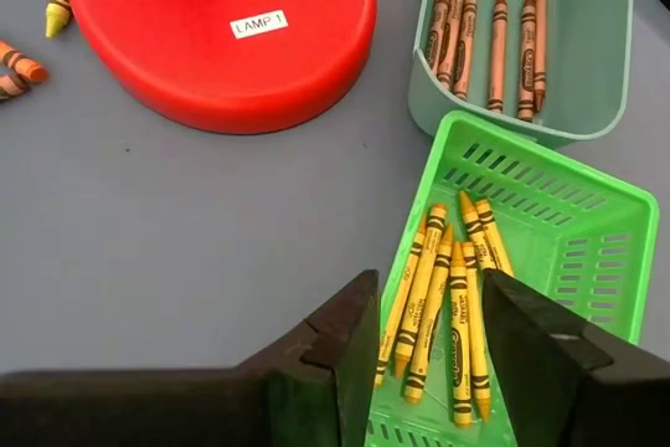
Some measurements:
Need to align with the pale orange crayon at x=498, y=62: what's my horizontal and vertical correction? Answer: Right by 5.0 cm, up by 6.1 cm
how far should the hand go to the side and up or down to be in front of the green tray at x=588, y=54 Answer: Right by 9.6 cm, up by 6.6 cm
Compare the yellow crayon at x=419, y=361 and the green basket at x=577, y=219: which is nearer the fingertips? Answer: The yellow crayon
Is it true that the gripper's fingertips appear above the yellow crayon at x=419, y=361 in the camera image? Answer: Yes
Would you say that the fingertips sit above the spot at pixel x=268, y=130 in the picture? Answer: No
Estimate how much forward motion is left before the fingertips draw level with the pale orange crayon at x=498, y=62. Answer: 16.3 cm
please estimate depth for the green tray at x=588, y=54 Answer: 22.4 cm
